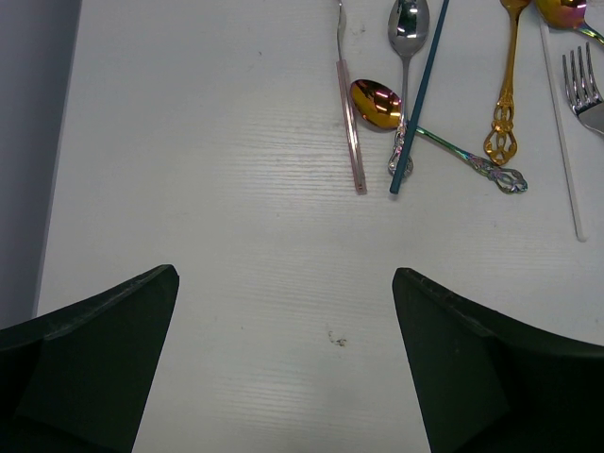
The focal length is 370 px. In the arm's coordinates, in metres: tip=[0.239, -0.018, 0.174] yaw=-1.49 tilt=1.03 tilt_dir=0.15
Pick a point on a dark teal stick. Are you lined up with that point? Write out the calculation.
Dark teal stick: pixel (411, 126)
Where the gripper would land if lowered vertically: (314, 281)
Offset right in the image ≈ 0.083 m
Offset up in the image ≈ 0.127 m
Image right, in the arm's axes = (cos(yaw), sin(yaw)) = (cos(-1.49), sin(-1.49)) = (0.081, -0.997)
Image up, in the arm's axes = (-sin(yaw), cos(yaw)) = (0.997, 0.081)
Move = offset right * image right + offset up * image up = 0.083 * (0.081, -0.997) + 0.127 * (0.997, 0.081) = (0.133, -0.072) m
New position = tip + move = (0.239, -0.018) + (0.133, -0.072) = (0.372, -0.090) m
Distance to move = sqrt(0.133^2 + (-0.072)^2) = 0.151 m
Lined up (within 0.02 m)? 0.151 >= 0.02, so no
